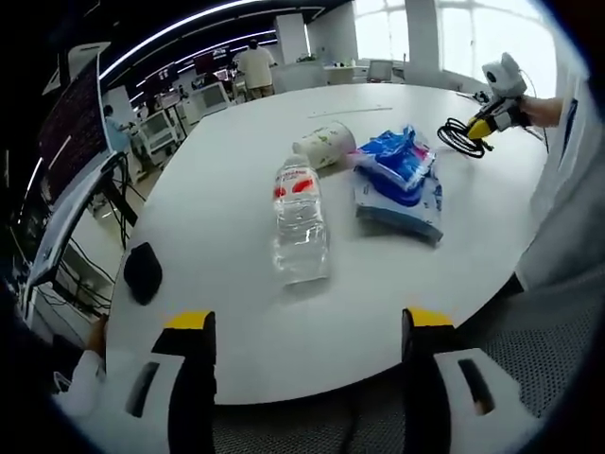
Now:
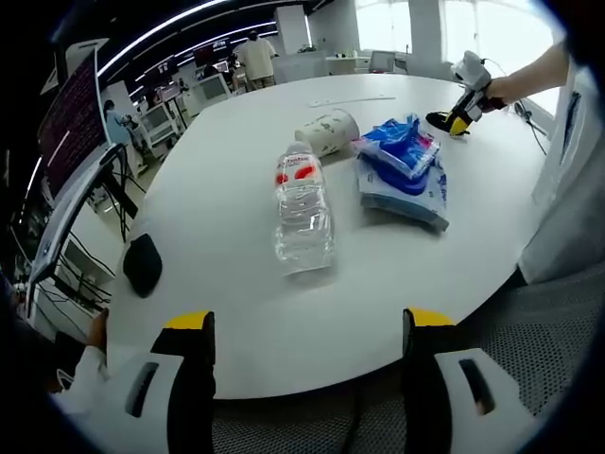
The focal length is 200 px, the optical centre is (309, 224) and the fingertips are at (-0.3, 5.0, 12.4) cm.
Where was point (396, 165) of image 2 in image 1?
[391, 177]
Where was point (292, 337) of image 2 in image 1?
[289, 344]
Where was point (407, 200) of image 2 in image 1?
[402, 212]
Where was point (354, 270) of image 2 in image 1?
[349, 280]
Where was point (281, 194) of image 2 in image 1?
[279, 207]
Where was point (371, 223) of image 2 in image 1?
[366, 235]
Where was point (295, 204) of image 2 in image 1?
[292, 217]
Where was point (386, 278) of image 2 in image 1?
[380, 287]
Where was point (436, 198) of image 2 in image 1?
[431, 209]
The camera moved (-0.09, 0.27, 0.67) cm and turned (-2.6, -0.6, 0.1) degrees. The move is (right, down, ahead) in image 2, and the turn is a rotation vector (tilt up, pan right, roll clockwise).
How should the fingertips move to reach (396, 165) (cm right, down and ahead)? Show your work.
Same point in image 1: (391, 177)
Lens distortion: small
Corrected for the turn = (391, 177) rotated by (2.6, 0.6, -0.1) degrees = (394, 167)
Parallax in x = 394 - 396 = -2 px, too small to triangulate
Estimated depth: about 22.3 cm
Right of the camera: about 10.7 cm
Down from the camera: about -7.3 cm
From the fingertips = (right, down, depth) - fingertips = (10.7, -7.3, 22.3) - (-0.3, 5.0, 12.4) = (11.0, -12.3, 9.9) cm
If I closed now, would that point be between the fingertips? no
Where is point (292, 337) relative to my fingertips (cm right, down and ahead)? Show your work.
Same point in image 1: (289, 344)
Lens distortion: too large to triangulate
Estimated depth: about 14.6 cm
Right of the camera: about -1.4 cm
Down from the camera: about 9.3 cm
From the fingertips = (right, down, depth) - fingertips = (-1.4, 9.3, 14.6) - (-0.3, 5.0, 12.4) = (-1.1, 4.3, 2.2) cm
If I closed now, would that point be between the fingertips? no
